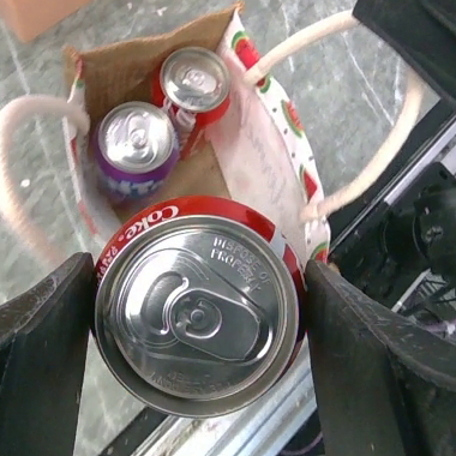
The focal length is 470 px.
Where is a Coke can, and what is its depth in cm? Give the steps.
Position in the image: (201, 294)
Edges: (196, 417), (202, 197)
Apparent size = sqrt((202 - 196)**2 + (417 - 197)**2) = 220 px
True size ~ 5.9 cm
Distance from the camera = focal length * true size / apparent size = 470 * 5.9 / 220 = 12.6 cm
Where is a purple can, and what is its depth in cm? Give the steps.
Position in the image: (136, 138)
Edges: (126, 104), (146, 196)
Apparent size = sqrt((146 - 126)**2 + (196 - 104)**2) = 94 px
True size ~ 7.2 cm
Distance from the camera = focal length * true size / apparent size = 470 * 7.2 / 94 = 36.0 cm
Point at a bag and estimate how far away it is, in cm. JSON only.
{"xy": [253, 157], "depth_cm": 40.3}
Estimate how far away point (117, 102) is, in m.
0.394
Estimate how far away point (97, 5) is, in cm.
48.1
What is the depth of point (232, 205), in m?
0.133
